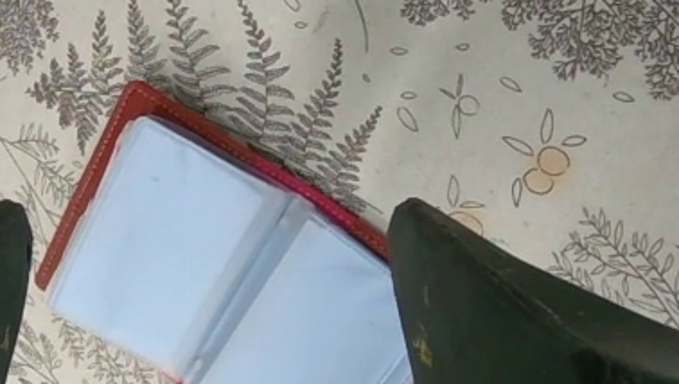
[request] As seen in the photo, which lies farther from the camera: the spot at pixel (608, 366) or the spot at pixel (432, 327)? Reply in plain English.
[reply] The spot at pixel (432, 327).
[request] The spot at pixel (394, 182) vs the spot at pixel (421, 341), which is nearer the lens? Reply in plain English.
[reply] The spot at pixel (421, 341) is closer.
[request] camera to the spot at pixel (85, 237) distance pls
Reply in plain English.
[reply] I'd say 29.1 cm.
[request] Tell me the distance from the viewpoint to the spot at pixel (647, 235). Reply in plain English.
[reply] Depth: 25.7 cm.
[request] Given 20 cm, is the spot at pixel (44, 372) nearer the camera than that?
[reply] no
